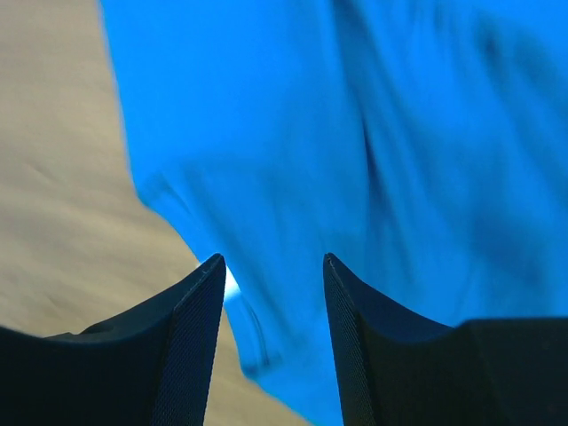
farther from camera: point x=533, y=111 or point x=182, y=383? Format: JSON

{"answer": "point x=533, y=111"}

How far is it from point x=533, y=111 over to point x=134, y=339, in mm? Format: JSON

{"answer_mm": 195}

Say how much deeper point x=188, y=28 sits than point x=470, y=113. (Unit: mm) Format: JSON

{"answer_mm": 47}

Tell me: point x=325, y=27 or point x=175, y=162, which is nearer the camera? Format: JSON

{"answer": "point x=325, y=27"}

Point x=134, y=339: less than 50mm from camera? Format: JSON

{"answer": false}

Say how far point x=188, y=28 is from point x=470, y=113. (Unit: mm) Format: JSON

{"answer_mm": 177}

